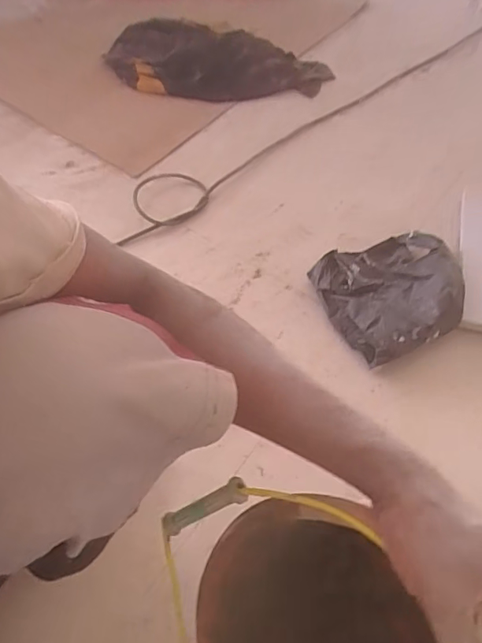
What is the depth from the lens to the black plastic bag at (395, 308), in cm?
75.8
